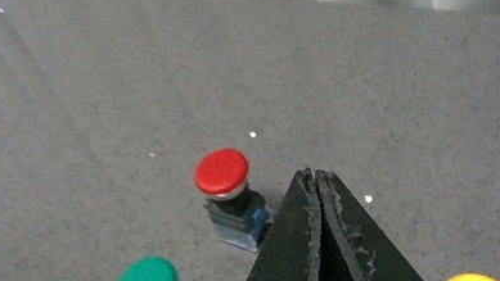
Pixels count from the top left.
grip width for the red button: 3.6 centimeters
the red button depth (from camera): 33.6 centimeters
